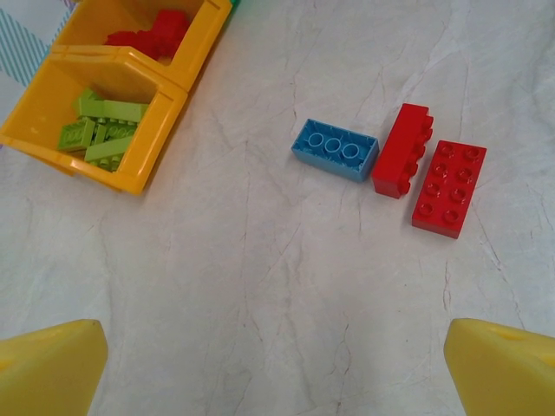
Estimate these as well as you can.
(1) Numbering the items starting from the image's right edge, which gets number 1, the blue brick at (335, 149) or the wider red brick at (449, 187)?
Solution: The wider red brick
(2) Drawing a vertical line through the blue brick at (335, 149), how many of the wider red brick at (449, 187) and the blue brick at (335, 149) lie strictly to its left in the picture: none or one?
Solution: None
